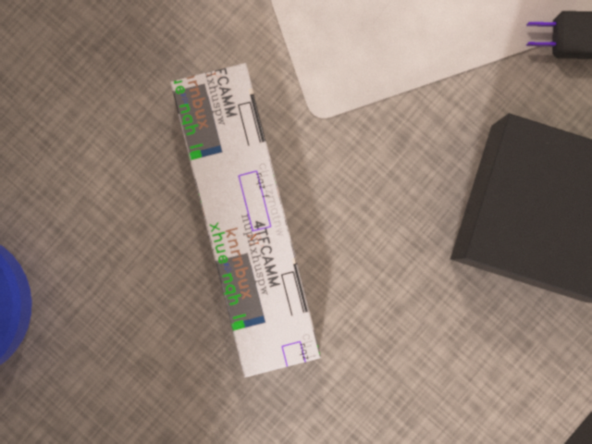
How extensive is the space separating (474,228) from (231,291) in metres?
0.15

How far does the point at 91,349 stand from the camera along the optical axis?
66.1 centimetres

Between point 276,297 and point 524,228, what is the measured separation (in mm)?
151

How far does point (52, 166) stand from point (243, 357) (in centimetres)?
17.5

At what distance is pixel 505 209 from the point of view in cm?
61.2

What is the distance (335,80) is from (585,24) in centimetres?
15.9

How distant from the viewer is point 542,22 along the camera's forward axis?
25.88 inches

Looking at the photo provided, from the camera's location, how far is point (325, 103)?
667mm

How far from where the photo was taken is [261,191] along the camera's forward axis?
0.63 meters

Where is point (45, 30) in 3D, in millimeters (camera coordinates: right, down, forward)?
(-160, -122, 670)

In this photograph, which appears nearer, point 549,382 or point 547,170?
point 547,170

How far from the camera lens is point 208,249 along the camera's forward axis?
0.66m

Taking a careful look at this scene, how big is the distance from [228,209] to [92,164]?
10.2 centimetres

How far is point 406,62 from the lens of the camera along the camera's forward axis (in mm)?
669

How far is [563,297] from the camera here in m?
0.67

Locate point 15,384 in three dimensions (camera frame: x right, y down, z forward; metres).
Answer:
(-0.176, 0.102, 0.660)

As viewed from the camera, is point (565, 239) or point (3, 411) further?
point (3, 411)

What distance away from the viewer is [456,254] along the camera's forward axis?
2.111ft

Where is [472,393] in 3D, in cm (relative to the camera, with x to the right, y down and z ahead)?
(11.1, 10.8, 66.1)

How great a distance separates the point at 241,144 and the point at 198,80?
0.05m

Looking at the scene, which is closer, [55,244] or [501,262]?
[501,262]
